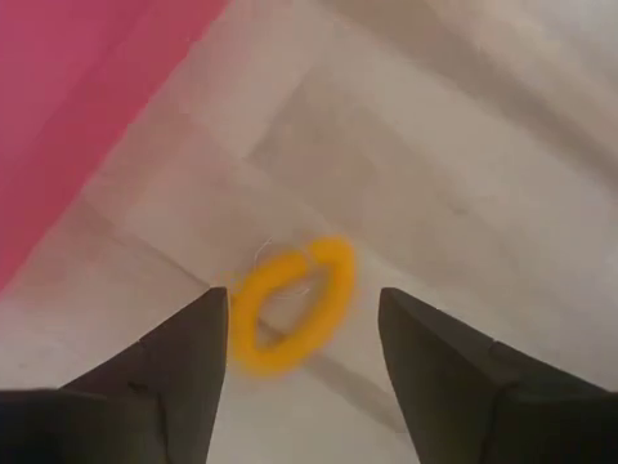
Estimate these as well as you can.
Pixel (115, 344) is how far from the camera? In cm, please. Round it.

16 centimeters

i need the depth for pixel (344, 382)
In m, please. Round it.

0.19 meters

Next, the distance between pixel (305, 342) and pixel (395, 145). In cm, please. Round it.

9 centimeters

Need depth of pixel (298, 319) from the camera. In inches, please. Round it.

7 inches

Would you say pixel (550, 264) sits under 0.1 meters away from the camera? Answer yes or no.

no

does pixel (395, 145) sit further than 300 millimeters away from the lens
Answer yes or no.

no

